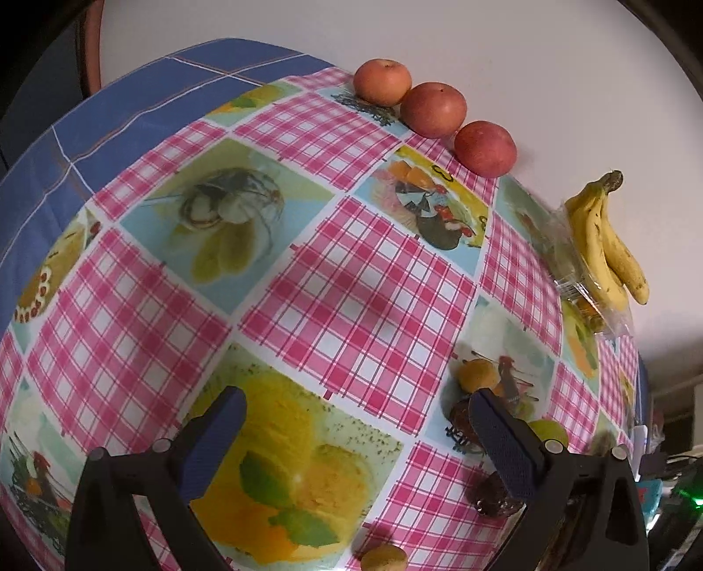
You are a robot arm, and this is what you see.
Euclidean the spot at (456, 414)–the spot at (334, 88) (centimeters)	36.8
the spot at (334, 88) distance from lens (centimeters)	25.5
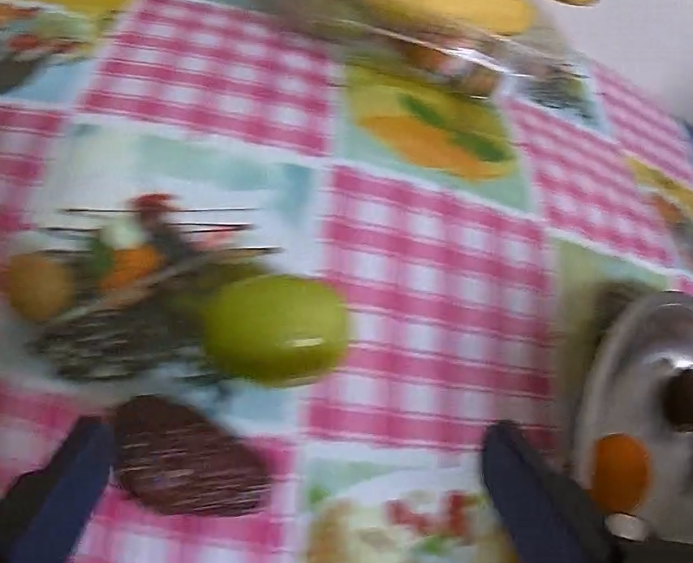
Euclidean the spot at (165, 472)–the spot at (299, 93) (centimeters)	19.4
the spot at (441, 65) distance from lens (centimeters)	27.8
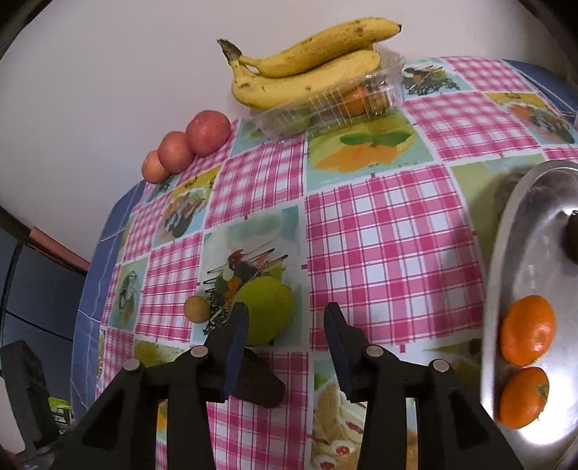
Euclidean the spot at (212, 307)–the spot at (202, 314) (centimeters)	1.6
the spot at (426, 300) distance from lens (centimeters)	12.0
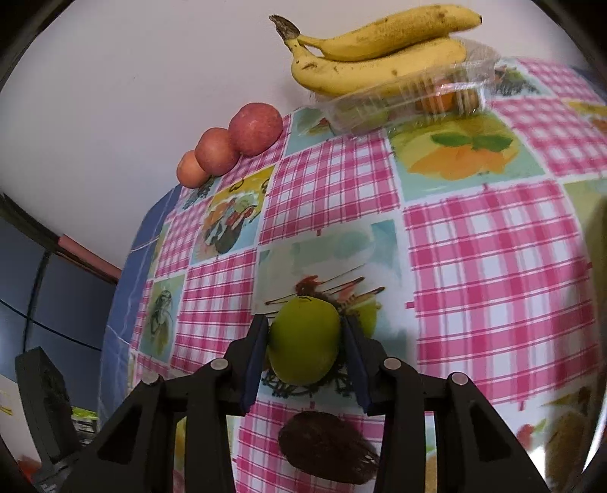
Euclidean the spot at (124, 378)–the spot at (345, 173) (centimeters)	46.2
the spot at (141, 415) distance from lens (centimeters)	4.7
